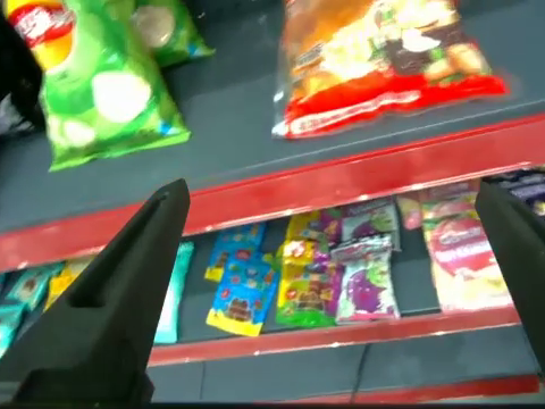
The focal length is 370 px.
more distant: the green chip bags at (98, 80) or the surface at (352, 108): the green chip bags at (98, 80)
depth reading for the surface at (439, 82): 27.7cm
true distance the green chip bags at (98, 80) to the surface at (378, 33): 25.2cm
distance between the surface at (352, 108) and the surface at (477, 103): 9.5cm
